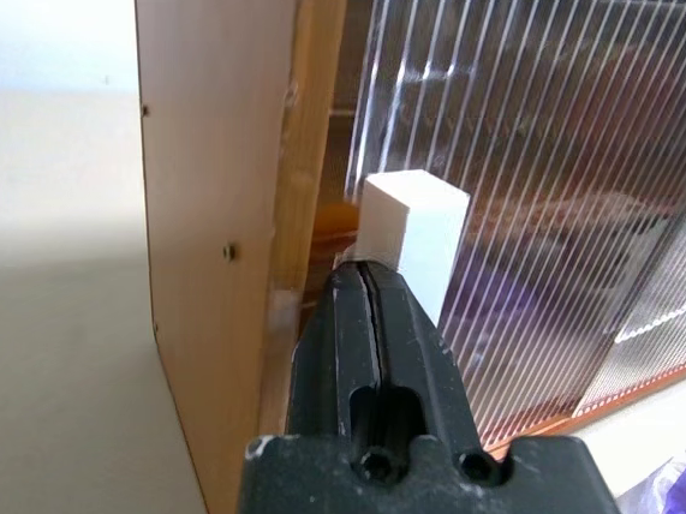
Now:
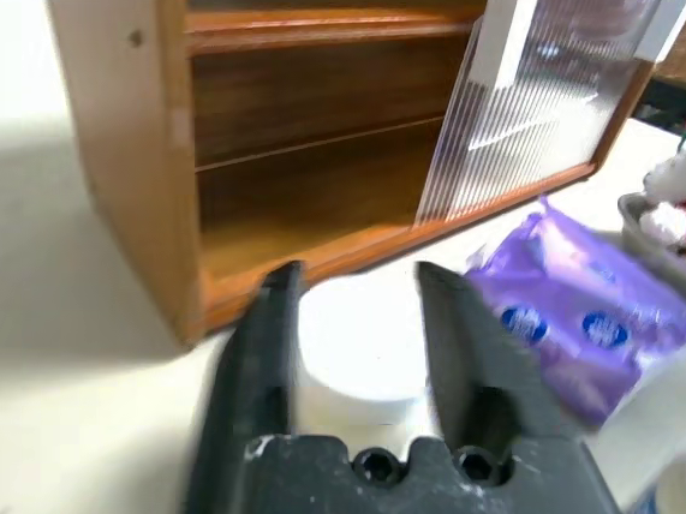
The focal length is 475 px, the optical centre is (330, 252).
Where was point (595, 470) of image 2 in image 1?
on the gripper
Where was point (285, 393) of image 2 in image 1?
on the gripper
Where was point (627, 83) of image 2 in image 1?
out of view
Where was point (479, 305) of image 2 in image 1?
on the gripper
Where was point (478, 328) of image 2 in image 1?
on the gripper
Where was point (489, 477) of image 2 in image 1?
on the gripper
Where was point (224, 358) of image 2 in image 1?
on the gripper
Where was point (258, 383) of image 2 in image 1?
on the gripper
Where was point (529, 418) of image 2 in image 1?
on the gripper
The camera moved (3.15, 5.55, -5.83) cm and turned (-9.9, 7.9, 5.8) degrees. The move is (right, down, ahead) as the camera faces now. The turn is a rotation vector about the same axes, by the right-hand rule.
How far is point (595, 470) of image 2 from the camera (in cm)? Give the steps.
Same point in image 1: it moves with the camera, so can't triangulate
Depth by eye ≈ 6.2 cm
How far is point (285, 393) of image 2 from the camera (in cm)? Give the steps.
Same point in image 1: it moves with the camera, so can't triangulate
Depth by eye ≈ 7.0 cm
